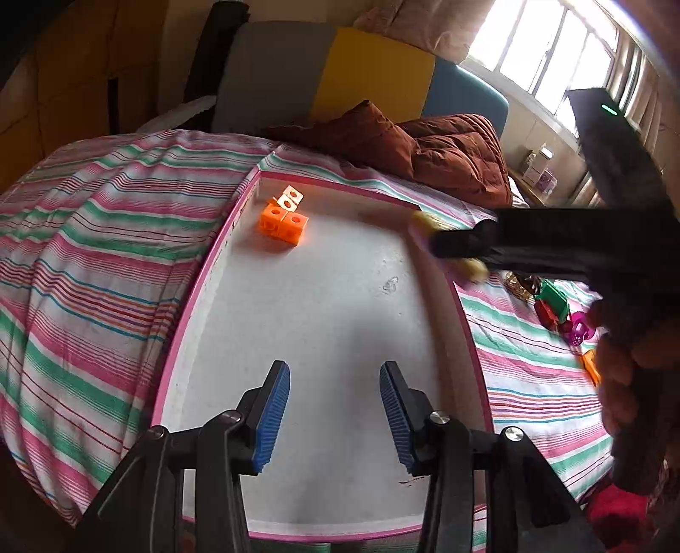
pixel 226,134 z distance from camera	38.9cm.
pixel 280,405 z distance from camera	9.8cm.
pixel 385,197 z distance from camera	27.5cm.
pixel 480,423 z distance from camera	13.5cm.
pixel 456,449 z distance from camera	5.9cm.
